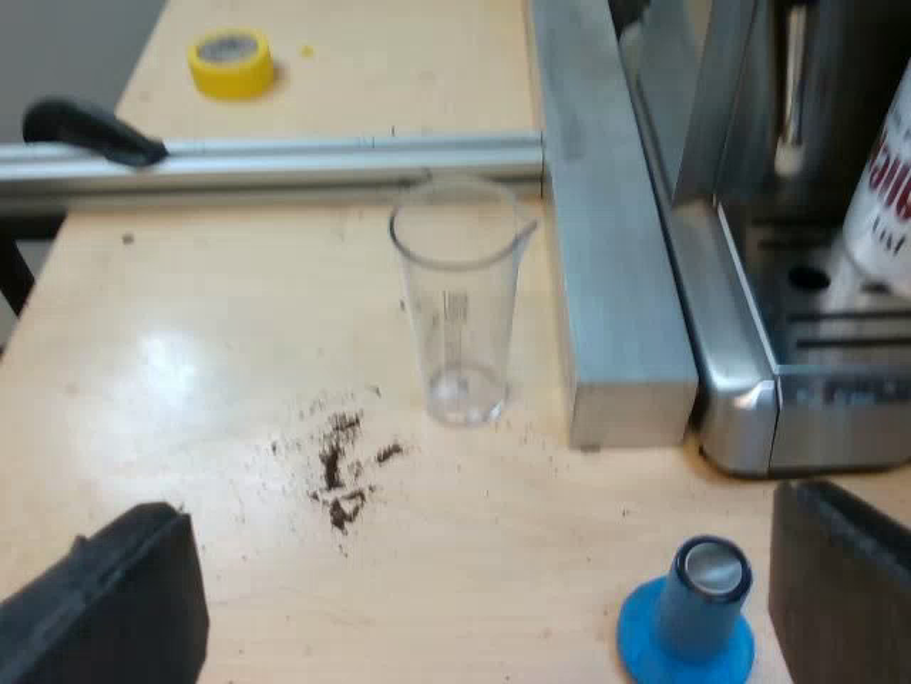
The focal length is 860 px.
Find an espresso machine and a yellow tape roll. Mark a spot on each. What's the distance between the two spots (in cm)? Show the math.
Espresso machine: at (740, 385), depth ≈ 35.4 cm
Yellow tape roll: at (229, 64), depth ≈ 57.5 cm
Difference in the image plane ≈ 33.9 cm
Depth difference = 57.5 − 35.4 = 22.1 cm
Distance = √(difference in the image plane² + depth difference²) = √(33.9² + 22.1²) = 40.5 cm
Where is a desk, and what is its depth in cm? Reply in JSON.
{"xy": [214, 371], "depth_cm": 43.3}
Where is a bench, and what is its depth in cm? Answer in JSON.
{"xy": [171, 371], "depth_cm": 43.4}
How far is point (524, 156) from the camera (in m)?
0.49
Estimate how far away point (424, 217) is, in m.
0.35
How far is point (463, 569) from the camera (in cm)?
36.0
